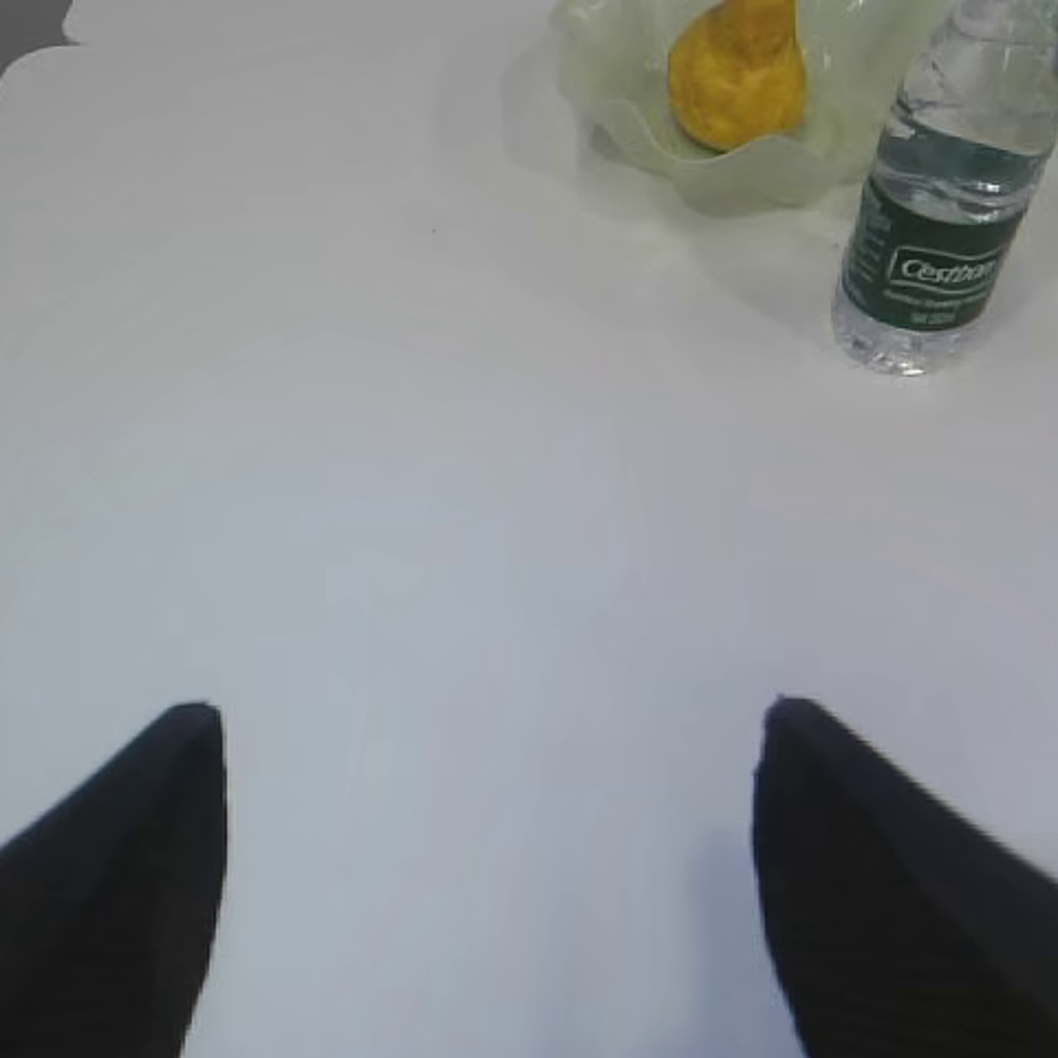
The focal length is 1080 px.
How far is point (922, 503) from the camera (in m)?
0.42
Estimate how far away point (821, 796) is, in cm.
9.8
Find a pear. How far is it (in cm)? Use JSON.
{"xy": [735, 65], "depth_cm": 52.8}
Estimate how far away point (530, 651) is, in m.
0.39
